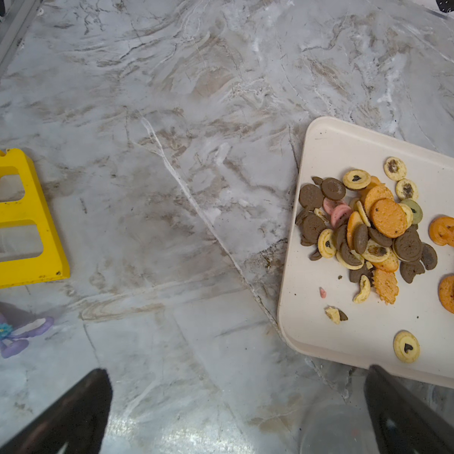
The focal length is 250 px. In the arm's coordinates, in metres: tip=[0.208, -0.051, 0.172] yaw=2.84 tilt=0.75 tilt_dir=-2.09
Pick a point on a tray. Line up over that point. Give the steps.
Tray: pixel (342, 145)
Spot straight below the gripper: (206, 336)
Error right in the picture ≈ 0.167 m
Error up in the picture ≈ 0.212 m
Picture right, in the arm's axes = (cos(yaw), sin(yaw)) = (cos(2.84), sin(2.84)) = (-0.955, 0.297)
Picture up, in the arm's axes = (-sin(yaw), cos(yaw)) = (-0.297, -0.955)
Move = error right × picture right + error up × picture up = 0.167 × (-0.955, 0.297) + 0.212 × (-0.297, -0.955) = (-0.222, -0.153) m
Target = tip + move = (0.208, -0.051) + (-0.222, -0.153) = (-0.014, -0.204) m
Length of the move = √((-0.222)² + (-0.153)²) = 0.270 m
Lined up to begin with (within 0.02 m)? 0.270 ≥ 0.02, so no
